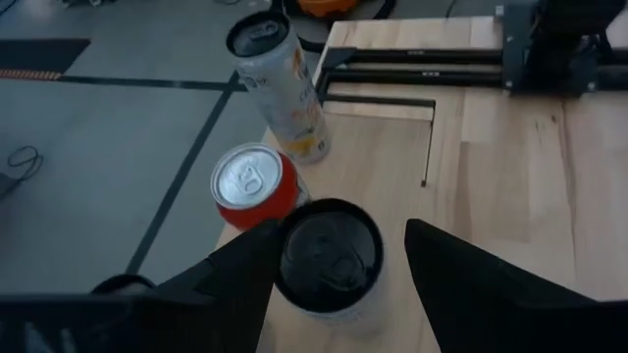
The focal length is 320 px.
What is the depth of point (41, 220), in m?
1.836
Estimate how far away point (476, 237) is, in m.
0.420
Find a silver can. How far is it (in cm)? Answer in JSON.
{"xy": [262, 39], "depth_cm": 24.5}
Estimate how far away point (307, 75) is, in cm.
28.0
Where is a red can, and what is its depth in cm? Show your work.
Location: (258, 187)
Edges: (217, 203), (294, 165)
Span in pixels = √((294 − 217)² + (203 − 165)²) = 86 px
Real span ≈ 5.9 cm
Depth = focal length × real span ÷ span in pixels = 320 × 5.9 ÷ 86 = 22.0 cm
